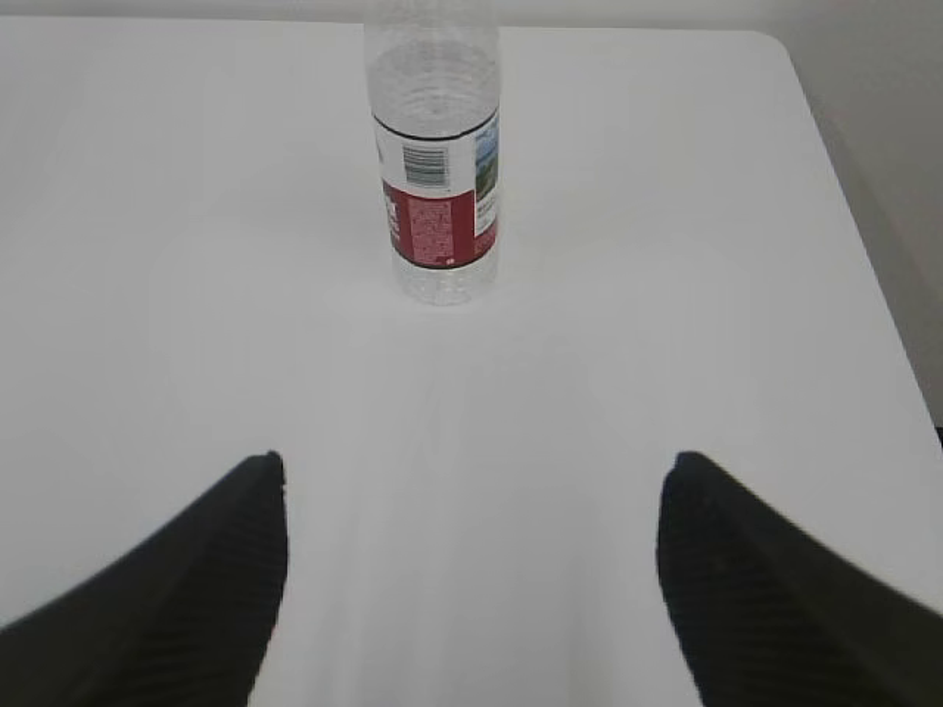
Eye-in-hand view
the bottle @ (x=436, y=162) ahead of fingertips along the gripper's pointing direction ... 0.25 metres.
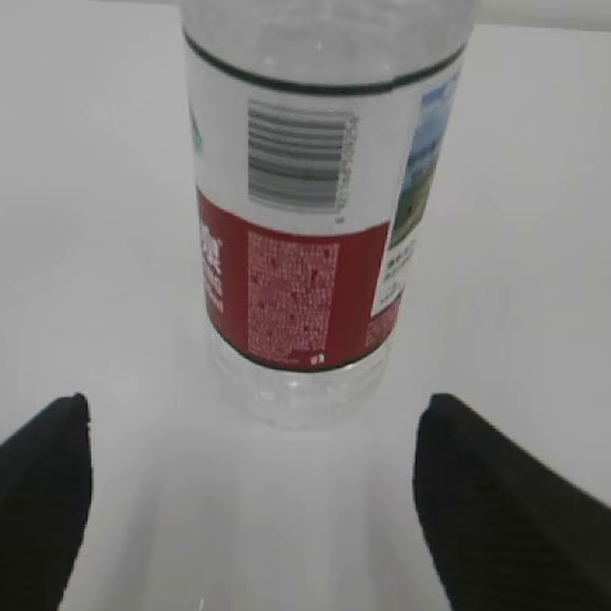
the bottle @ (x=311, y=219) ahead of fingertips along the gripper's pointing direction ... 0.04 metres.
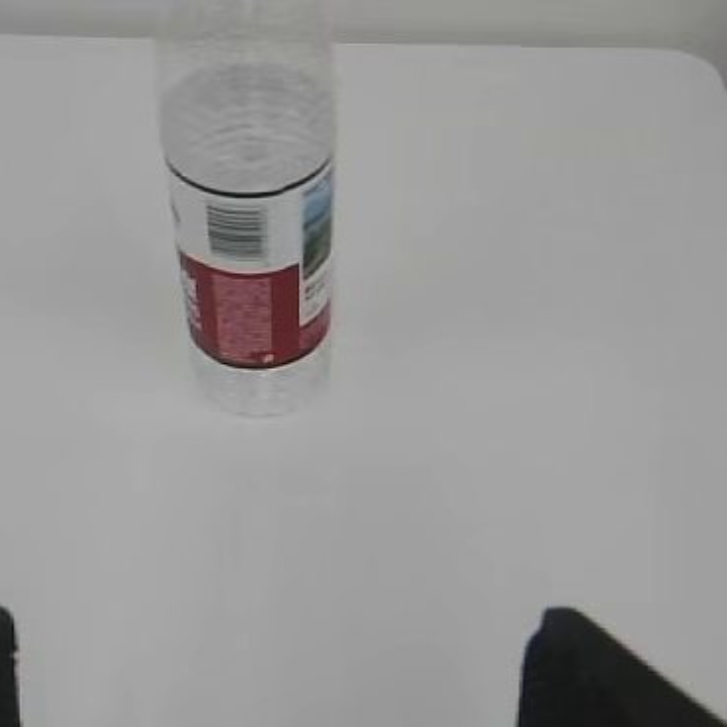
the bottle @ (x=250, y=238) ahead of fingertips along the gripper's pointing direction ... 0.25 metres.
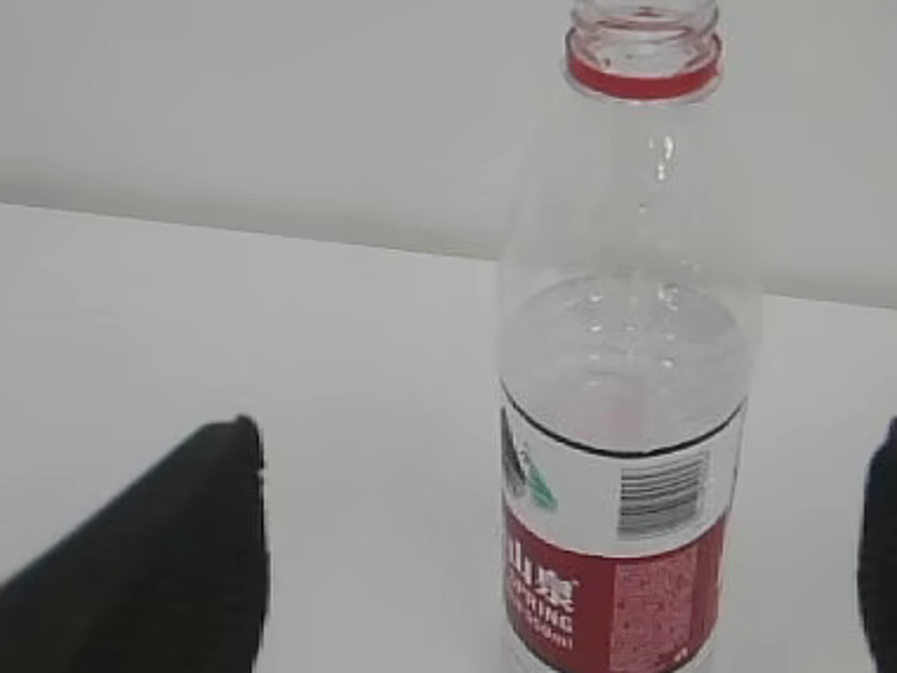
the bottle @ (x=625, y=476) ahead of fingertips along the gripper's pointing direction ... 0.12 metres.
